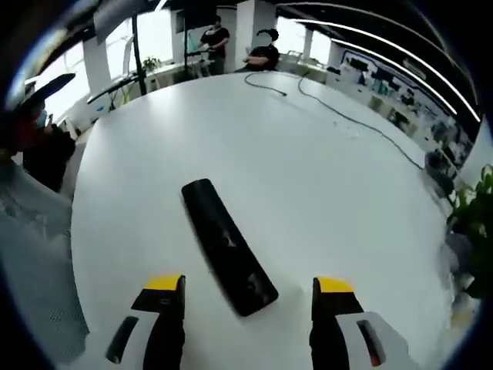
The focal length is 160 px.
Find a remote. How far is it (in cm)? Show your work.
Position in the image: (227, 247)
Opposite edges: (205, 258), (242, 236)
Size in the image = √((242 - 205)² + (258 - 236)²) = 43 px
Real size ≈ 4.0 cm
Depth = focal length · real size / size in the image = 160 · 4.0 / 43 = 14.9 cm
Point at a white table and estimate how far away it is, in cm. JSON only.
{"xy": [308, 154], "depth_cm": 24.8}
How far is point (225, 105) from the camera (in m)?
0.367
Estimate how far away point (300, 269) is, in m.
0.140
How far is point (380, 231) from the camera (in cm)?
16.3
